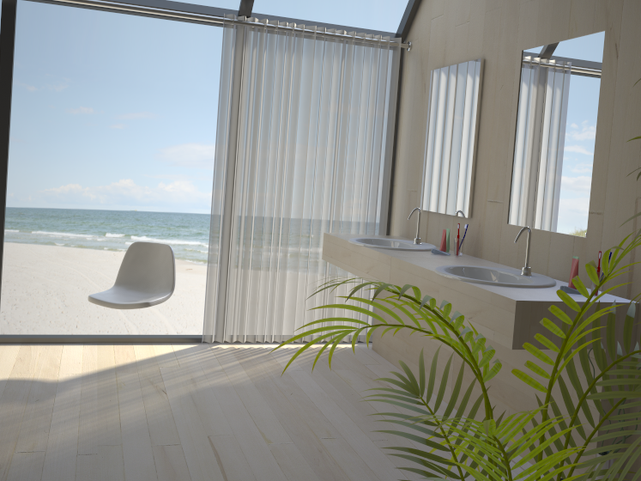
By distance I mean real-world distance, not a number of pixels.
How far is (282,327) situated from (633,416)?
3669mm

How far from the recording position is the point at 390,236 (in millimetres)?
5014

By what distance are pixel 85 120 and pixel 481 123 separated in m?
11.7

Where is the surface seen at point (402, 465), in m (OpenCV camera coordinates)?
(0.34, 0.92, 3.15)

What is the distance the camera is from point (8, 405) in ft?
11.8

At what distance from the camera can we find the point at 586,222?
3.15 metres

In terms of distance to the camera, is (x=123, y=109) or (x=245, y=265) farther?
(x=123, y=109)

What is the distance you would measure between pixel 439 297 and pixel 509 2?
1638 millimetres

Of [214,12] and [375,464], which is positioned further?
[214,12]

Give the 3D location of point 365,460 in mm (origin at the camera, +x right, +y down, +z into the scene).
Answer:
(186, 907, 3171)

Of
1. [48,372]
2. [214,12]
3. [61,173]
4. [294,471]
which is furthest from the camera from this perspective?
[61,173]

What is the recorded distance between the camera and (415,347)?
175 inches

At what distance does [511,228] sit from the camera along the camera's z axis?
146 inches

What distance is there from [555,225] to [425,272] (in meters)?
0.62

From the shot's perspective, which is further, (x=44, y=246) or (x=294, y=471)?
(x=44, y=246)

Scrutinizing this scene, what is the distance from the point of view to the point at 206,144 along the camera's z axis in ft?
48.9

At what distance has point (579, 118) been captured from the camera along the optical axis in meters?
3.21

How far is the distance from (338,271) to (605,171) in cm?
240

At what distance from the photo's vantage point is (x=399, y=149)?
17.0ft

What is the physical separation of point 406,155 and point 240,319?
1531mm

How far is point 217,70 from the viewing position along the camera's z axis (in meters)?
14.8

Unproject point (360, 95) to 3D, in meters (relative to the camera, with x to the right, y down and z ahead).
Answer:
(0.27, -0.96, 4.98)

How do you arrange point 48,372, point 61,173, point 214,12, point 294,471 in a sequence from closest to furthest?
point 294,471 → point 48,372 → point 214,12 → point 61,173
